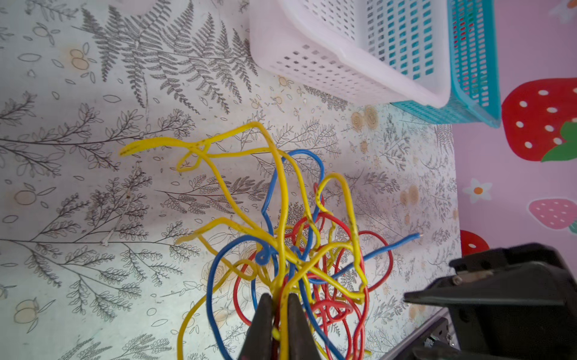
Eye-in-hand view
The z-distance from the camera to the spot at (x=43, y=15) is 0.14 m.
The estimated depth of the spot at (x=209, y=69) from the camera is 0.20 m.
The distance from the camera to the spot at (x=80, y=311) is 0.14 m.
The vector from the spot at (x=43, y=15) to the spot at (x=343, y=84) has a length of 0.25 m.
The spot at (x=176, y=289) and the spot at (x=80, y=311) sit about 0.06 m from each other.
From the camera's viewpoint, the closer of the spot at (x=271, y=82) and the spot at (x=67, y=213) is the spot at (x=67, y=213).
